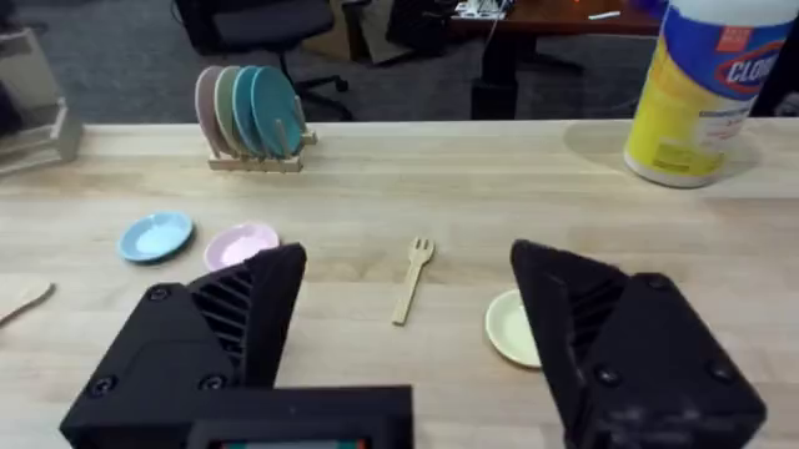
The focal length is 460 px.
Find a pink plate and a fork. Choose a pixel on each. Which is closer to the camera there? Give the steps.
Pink plate: pixel (237, 245), depth ≈ 50.0 cm
Fork: pixel (415, 280), depth ≈ 44.8 cm
Compare the depths: 44.8 < 50.0
Closer to the camera: fork
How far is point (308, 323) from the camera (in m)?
0.424
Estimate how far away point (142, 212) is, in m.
0.560
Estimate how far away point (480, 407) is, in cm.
35.7
